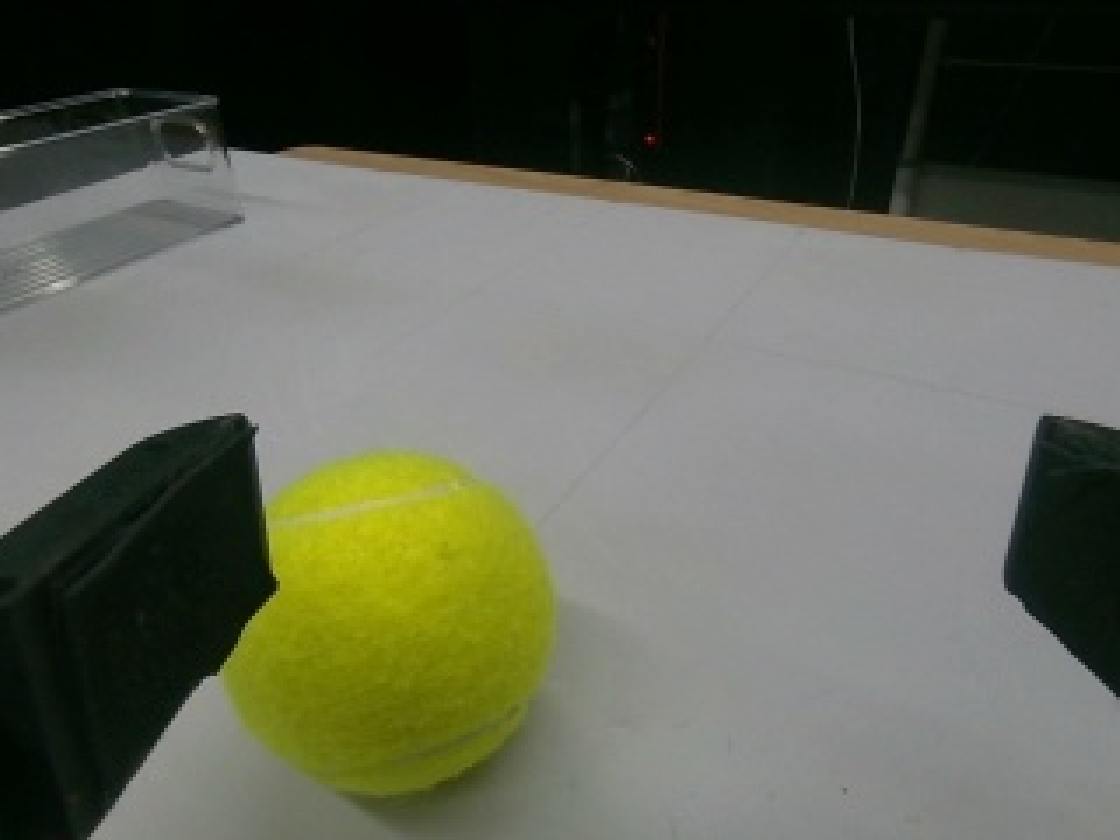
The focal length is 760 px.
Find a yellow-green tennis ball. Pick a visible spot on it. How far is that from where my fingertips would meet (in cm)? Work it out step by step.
Where the fingertips would meet: pixel (632, 478), depth ≈ 11.2 cm
Yellow-green tennis ball: pixel (386, 663), depth ≈ 12.4 cm
Forward = object depth - fingertip depth = 12.4 - 11.2 = 1.2 cm
Right of the fingertips ≈ -3.9 cm
Down from the fingertips ≈ 3.1 cm
Distance = √(forward² + right² + down²) = √(1.2² + (-3.9)² + 3.1²) = 5.1 cm
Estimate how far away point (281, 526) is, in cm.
13.6
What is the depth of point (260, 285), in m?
0.388
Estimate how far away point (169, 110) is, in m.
0.415
